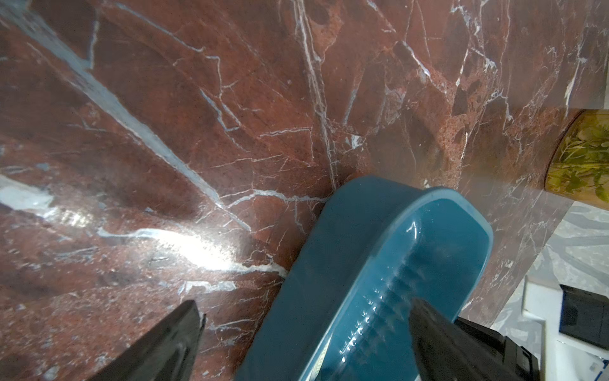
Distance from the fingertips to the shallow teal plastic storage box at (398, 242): 16.6 cm.
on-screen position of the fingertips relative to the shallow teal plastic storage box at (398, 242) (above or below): Below.
